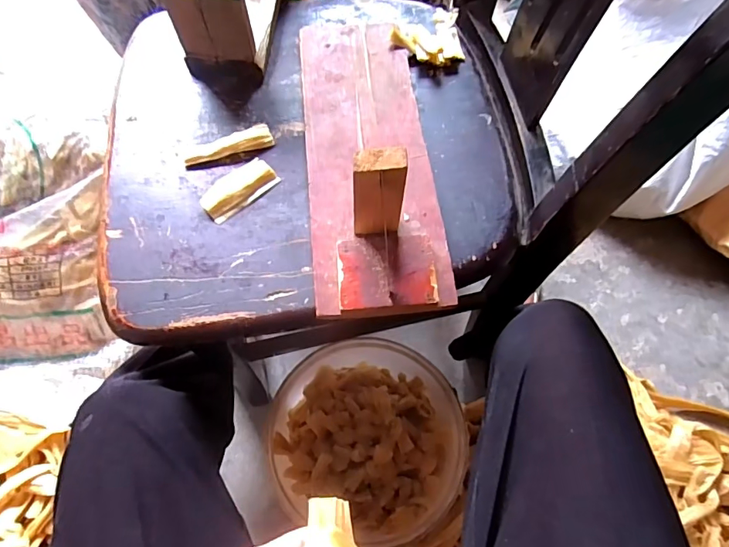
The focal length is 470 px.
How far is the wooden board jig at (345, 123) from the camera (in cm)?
42.1
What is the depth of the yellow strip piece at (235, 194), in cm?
44.6
